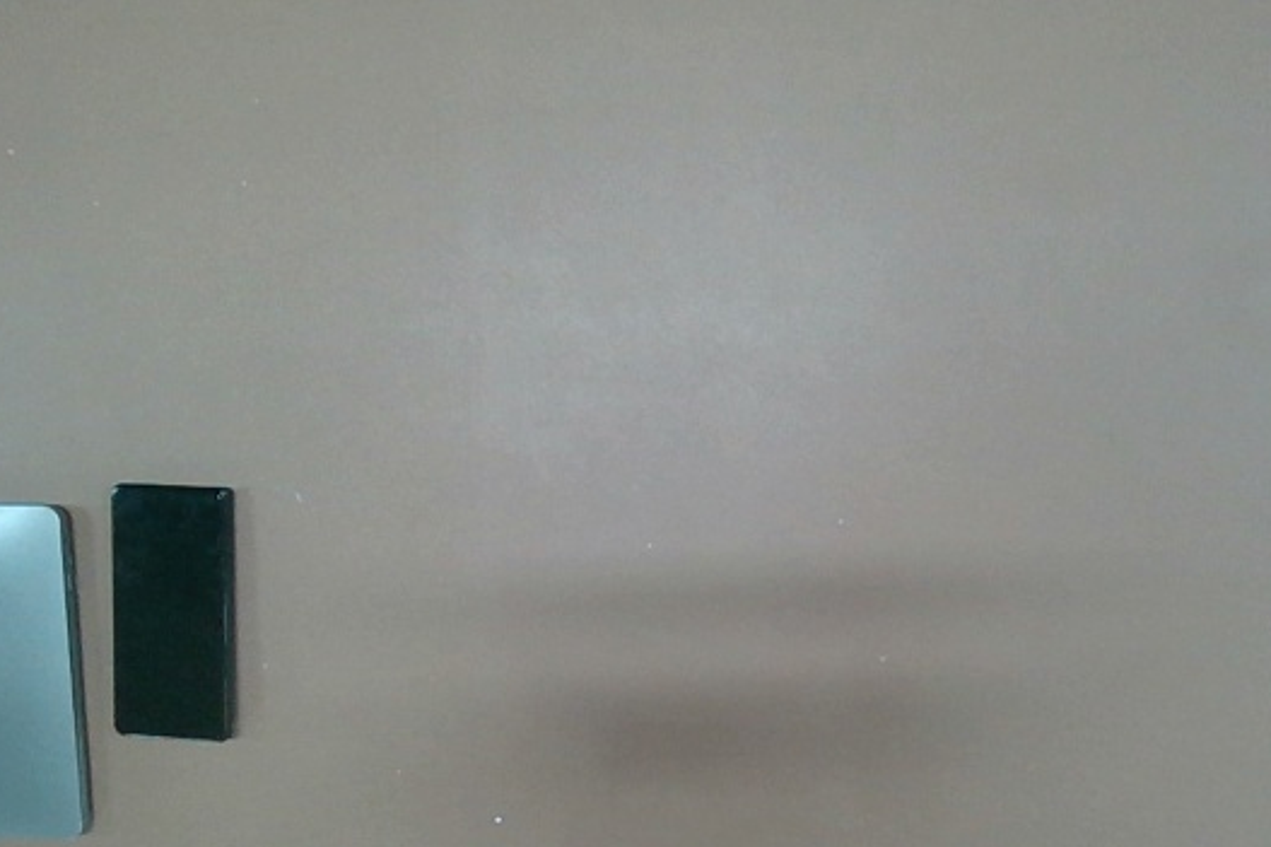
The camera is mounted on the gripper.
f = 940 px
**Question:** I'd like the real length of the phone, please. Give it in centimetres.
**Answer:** Around 15.6 centimeters, longest side.

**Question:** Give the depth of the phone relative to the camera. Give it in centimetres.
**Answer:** The phone sits about 56.5 centimeters away.

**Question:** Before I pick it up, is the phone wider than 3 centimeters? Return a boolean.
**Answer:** True

